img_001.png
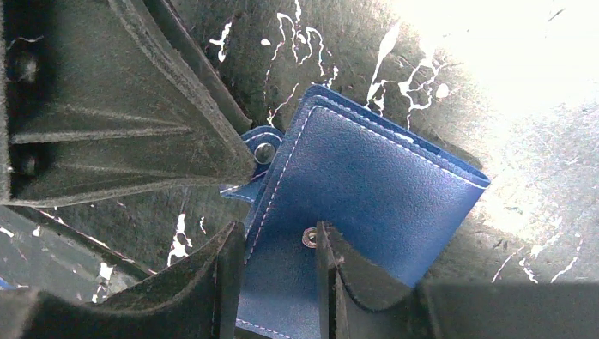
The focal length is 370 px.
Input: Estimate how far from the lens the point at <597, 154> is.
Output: 13.1 cm
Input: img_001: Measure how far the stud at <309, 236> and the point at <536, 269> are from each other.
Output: 9.2 cm
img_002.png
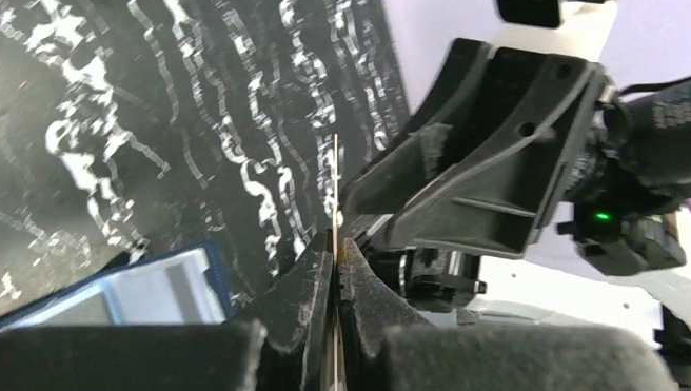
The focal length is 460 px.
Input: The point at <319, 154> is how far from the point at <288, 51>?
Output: 12.1 cm
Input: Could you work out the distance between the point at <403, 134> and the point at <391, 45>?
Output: 50.9 cm
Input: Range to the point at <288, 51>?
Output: 49.7 cm
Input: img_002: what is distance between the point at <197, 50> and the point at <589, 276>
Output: 67.5 cm
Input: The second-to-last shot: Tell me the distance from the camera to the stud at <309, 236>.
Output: 15.1 cm
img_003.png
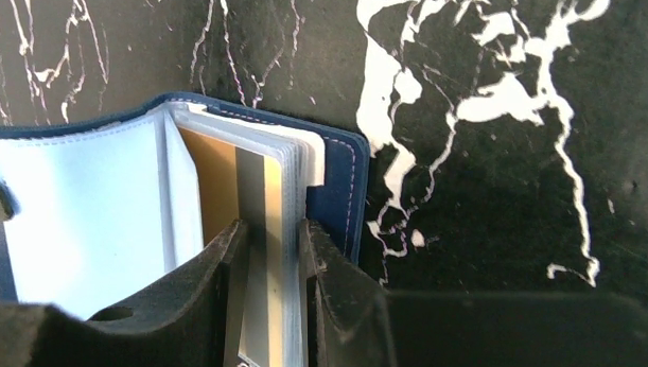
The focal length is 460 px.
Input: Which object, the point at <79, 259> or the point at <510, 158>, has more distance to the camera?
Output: The point at <79, 259>
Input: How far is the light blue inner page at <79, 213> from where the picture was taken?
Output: 13.8 cm
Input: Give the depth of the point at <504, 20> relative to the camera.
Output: 10.4 cm
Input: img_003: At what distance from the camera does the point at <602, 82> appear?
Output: 9.8 cm
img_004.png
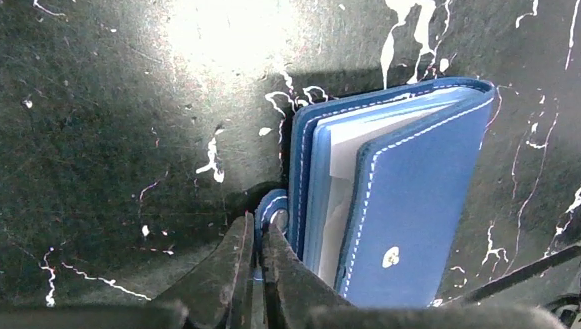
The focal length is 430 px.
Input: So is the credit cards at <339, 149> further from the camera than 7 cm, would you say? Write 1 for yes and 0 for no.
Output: 1
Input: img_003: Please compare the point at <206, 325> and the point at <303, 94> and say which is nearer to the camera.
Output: The point at <206, 325>
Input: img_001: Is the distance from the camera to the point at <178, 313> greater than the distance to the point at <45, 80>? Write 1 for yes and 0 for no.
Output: 0
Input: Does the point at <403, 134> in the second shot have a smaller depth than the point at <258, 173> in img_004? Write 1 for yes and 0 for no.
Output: 0
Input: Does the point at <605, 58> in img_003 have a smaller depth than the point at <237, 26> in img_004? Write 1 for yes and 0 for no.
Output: 1
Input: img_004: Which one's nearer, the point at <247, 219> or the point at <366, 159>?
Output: The point at <366, 159>
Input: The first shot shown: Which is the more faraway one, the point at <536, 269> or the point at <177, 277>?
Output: The point at <536, 269>
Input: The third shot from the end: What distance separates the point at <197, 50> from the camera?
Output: 39.4 cm
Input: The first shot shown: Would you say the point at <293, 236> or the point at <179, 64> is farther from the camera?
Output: The point at <293, 236>
